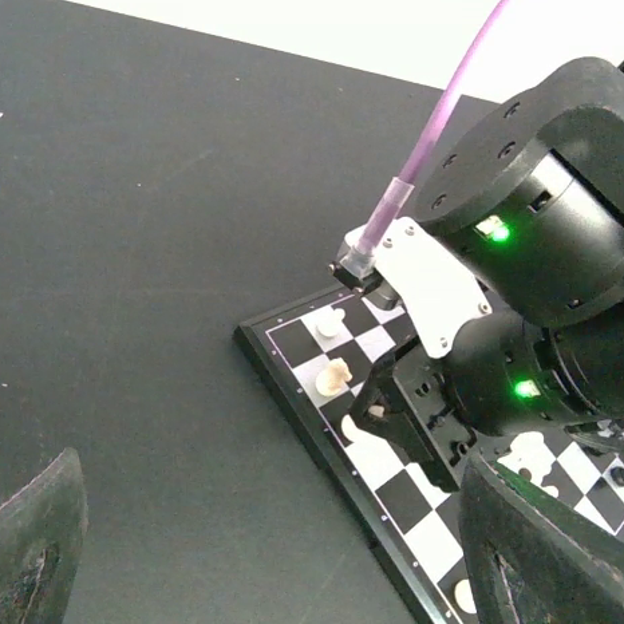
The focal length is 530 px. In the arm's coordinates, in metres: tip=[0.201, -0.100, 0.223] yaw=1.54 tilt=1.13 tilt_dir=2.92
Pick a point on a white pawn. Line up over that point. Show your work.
White pawn: pixel (330, 382)
Where the gripper would land: (115, 616)
Error right in the image ≈ 0.115 m
Error up in the image ≈ 0.144 m
Image right, in the arm's axes = (cos(yaw), sin(yaw)) = (cos(1.54), sin(1.54)) = (0.031, 1.000)
Image up, in the arm's axes = (-sin(yaw), cos(yaw)) = (-1.000, 0.031)
Move = error right × image right + error up × image up = 0.115 × (0.031, 1.000) + 0.144 × (-1.000, 0.031) = (-0.140, 0.119) m
New position = tip + move = (0.201, -0.100) + (-0.140, 0.119) = (0.061, 0.019) m
Length of the move = √((-0.140)² + 0.119²) = 0.184 m
Lined up before the move (within 0.02 m)? 0.184 ≥ 0.02, so no
